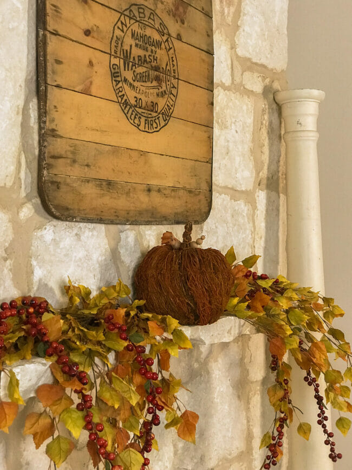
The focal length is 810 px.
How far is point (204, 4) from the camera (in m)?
1.983
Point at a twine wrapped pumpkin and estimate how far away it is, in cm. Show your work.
Pixel: (184, 279)
Edges: (143, 259), (227, 300)
Size in pixels = sqrt((227 - 143)^2 + (300 - 259)^2) = 93 px
Actual size ≈ 19.4 cm
Distance from the camera = focal length * actual size / size in pixels = 810 * 19.4 / 93 = 169.0 cm
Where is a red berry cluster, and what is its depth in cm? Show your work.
Pixel: (323, 417)
Edges: (308, 370), (336, 461)
Size in pixels = sqrt((336 - 308)^2 + (461 - 370)^2) = 95 px
Actual size ≈ 23.4 cm
Distance from the camera = focal length * actual size / size in pixels = 810 * 23.4 / 95 = 199.5 cm
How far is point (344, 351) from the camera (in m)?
1.981
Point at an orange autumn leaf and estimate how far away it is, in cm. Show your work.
Pixel: (39, 427)
Edges: (37, 413), (39, 446)
Size in pixels = sqrt((39 - 37)^2 + (446 - 413)^2) = 33 px
Actual size ≈ 6.1 cm
Distance from the camera = focal length * actual size / size in pixels = 810 * 6.1 / 33 = 149.7 cm
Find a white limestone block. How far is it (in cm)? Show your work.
Pixel: (233, 140)
Edges: (231, 91), (234, 188)
Size in pixels = sqrt((234 - 231)^2 + (188 - 91)^2) = 97 px
Actual size ≈ 25.3 cm
Distance from the camera = focal length * actual size / size in pixels = 810 * 25.3 / 97 = 211.3 cm
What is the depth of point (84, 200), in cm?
167.7
